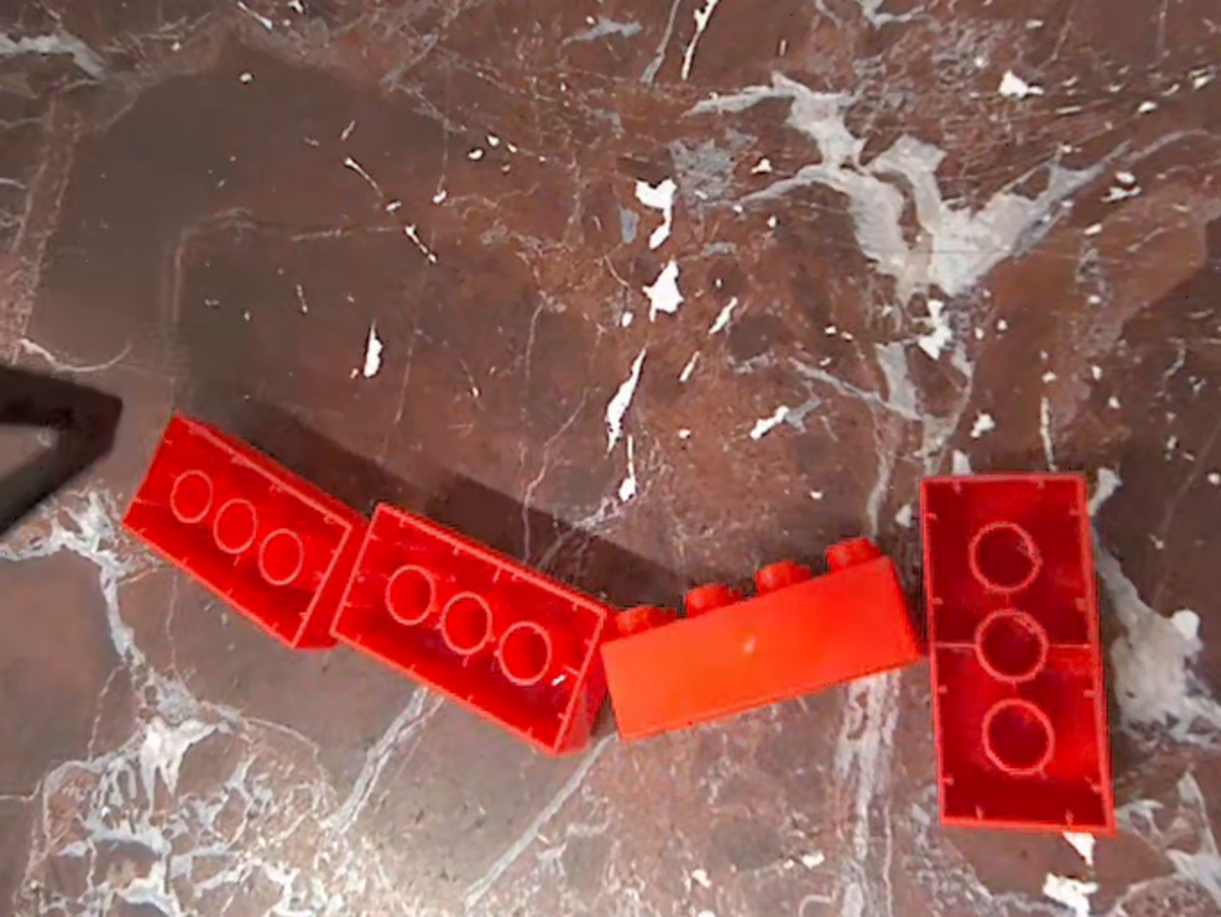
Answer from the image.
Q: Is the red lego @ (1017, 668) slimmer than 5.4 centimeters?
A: yes
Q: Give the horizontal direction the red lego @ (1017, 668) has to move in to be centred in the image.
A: left
